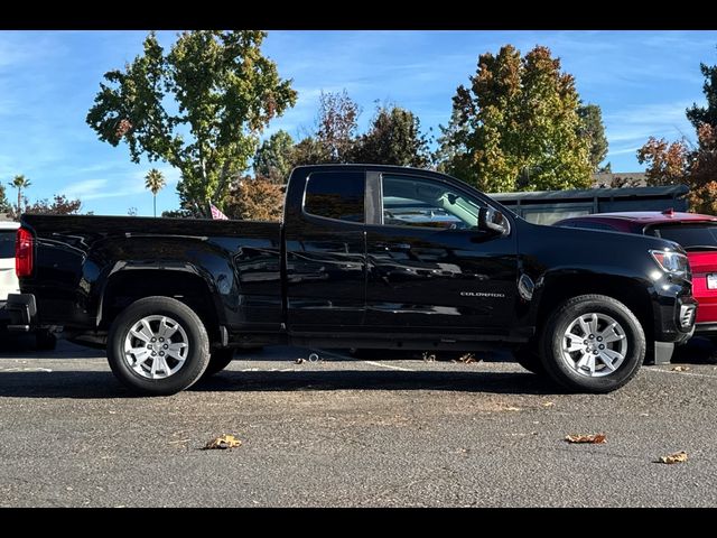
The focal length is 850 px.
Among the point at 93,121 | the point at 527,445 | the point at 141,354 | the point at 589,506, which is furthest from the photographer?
the point at 93,121

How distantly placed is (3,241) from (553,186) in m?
33.3

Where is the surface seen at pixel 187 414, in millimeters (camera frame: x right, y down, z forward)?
(-1333, 1132, 6633)

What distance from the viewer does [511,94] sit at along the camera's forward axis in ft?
132

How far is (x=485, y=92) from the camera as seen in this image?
4038cm

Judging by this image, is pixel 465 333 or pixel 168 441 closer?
pixel 168 441

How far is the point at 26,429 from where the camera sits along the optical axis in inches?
239

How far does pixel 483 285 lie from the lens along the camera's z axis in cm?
737

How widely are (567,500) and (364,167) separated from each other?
404 cm

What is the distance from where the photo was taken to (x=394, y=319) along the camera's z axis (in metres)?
7.36

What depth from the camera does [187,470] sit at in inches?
195

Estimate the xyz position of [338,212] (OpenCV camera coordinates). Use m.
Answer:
(-0.17, -0.50, 7.55)

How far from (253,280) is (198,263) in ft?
1.61

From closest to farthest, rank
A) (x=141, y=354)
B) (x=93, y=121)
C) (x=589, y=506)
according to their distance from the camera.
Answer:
1. (x=589, y=506)
2. (x=141, y=354)
3. (x=93, y=121)

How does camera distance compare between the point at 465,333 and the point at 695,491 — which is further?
the point at 465,333

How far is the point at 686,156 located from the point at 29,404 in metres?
36.8

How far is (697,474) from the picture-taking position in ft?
15.8

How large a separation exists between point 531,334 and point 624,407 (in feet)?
3.34

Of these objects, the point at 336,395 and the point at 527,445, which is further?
the point at 336,395

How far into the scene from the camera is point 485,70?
40.5 meters

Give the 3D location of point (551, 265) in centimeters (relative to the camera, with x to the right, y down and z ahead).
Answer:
(168, -3, 738)

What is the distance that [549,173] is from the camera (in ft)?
134

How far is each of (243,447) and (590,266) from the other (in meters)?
3.55
